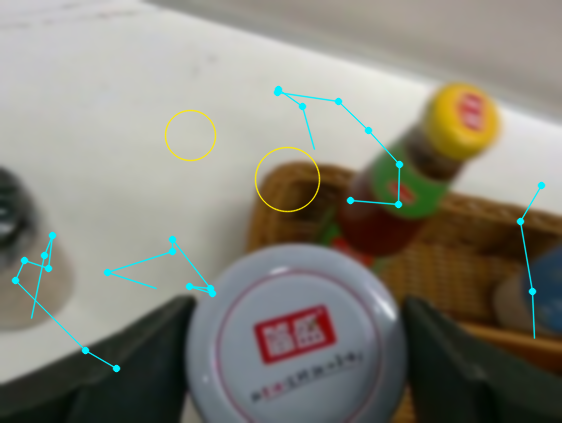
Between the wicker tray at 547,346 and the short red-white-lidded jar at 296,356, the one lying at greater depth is the wicker tray.
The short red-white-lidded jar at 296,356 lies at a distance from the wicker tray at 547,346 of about 26 centimeters.
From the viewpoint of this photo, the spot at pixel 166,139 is 41 centimeters away.
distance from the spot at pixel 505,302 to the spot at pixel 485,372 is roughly 31 centimeters
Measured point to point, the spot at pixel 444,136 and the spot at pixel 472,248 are 22 centimeters apart.
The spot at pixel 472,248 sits 40 centimeters from the camera.
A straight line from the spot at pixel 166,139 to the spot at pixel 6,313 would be 18 centimeters long.
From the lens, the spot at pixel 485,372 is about 8 centimeters away.
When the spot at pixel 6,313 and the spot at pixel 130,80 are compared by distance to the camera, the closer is the spot at pixel 6,313.
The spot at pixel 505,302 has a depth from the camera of 36 centimeters.
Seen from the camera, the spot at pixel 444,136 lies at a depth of 21 centimeters.
